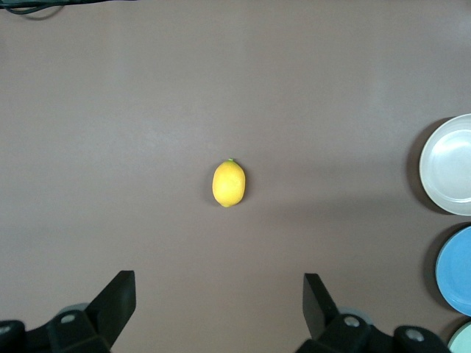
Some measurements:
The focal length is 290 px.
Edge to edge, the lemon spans 6.3 centimetres.
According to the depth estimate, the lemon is 52.2 centimetres from the camera.
